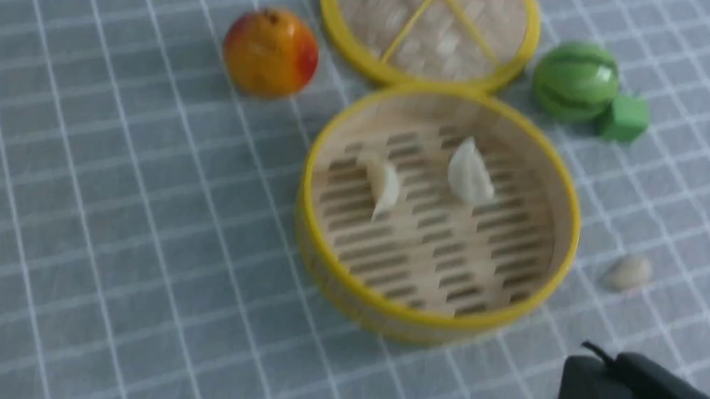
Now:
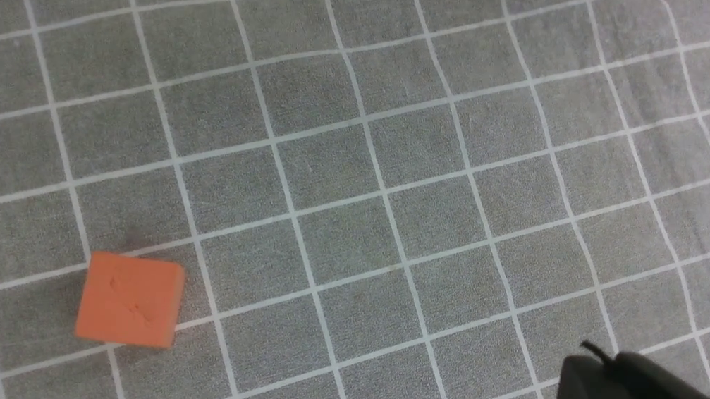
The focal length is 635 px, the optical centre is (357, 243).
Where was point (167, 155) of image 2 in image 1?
out of view
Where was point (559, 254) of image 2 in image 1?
out of view
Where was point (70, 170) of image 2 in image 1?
out of view
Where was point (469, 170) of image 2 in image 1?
out of view
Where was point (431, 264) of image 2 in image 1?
out of view
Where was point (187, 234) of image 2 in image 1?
out of view
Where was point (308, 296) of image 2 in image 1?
out of view
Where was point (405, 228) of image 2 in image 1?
out of view
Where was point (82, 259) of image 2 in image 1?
out of view
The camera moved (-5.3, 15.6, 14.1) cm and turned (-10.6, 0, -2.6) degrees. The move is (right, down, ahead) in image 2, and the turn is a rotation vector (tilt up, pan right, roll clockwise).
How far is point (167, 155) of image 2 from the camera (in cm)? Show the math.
In image 1: out of view, so can't triangulate
Depth by eye: about 31.1 cm
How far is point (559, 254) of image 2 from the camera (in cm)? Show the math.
In image 1: out of view, so can't triangulate
Depth by eye: about 34.6 cm
